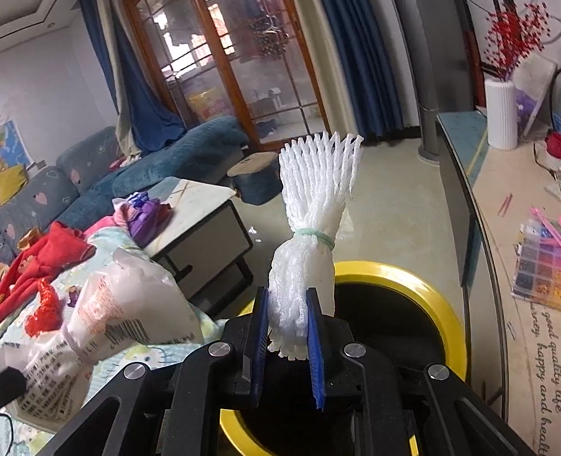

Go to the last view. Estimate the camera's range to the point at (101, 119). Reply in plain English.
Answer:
It's roughly 2.81 metres from the lens.
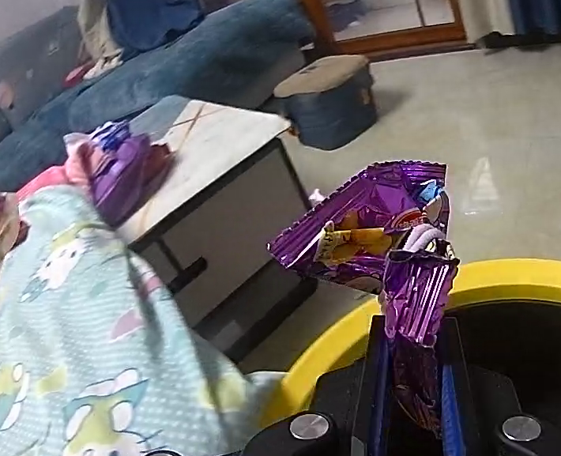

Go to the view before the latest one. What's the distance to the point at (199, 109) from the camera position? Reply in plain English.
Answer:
The camera is 2.56 metres from the point at (199, 109).
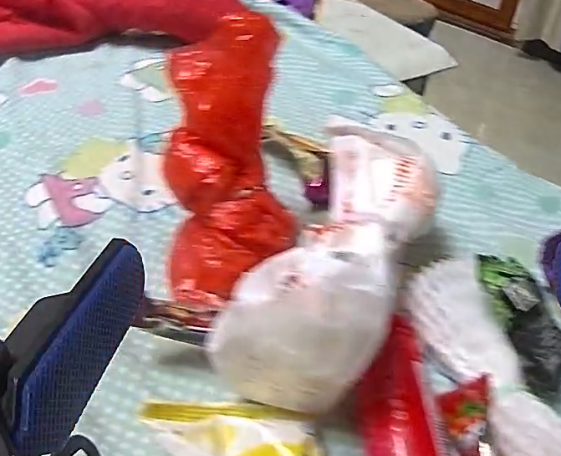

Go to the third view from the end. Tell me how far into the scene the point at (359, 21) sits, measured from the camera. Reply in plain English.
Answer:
I'd say 1.34 metres.
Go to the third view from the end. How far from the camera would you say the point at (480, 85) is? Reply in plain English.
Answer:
The camera is 1.11 metres from the point at (480, 85).
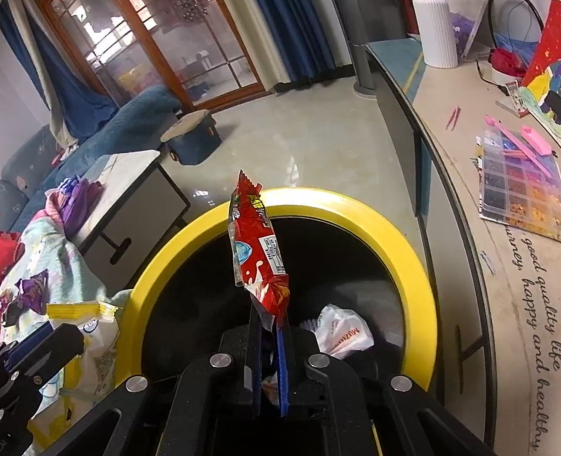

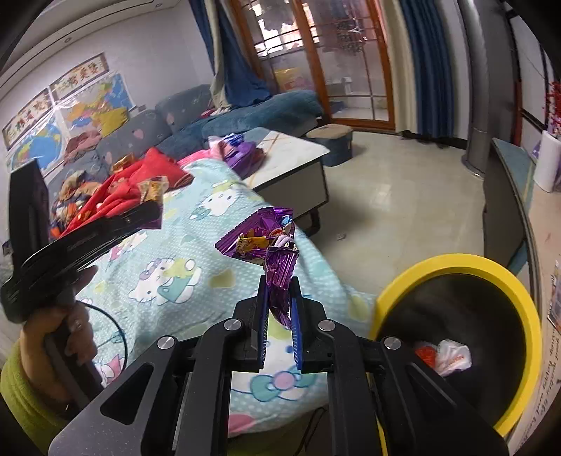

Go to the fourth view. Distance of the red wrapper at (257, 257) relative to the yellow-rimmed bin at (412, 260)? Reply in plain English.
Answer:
Somewhere around 0.11 metres.
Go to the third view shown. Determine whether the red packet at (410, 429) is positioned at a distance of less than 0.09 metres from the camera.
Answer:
No
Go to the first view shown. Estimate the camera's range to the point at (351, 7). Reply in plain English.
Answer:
Depth: 1.28 metres.
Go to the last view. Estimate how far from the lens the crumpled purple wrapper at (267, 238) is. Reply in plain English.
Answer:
Its depth is about 0.13 metres.
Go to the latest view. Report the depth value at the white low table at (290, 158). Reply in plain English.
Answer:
Somewhere near 0.78 metres.
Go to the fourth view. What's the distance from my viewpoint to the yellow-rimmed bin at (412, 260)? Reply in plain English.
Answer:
It's 0.16 metres away.
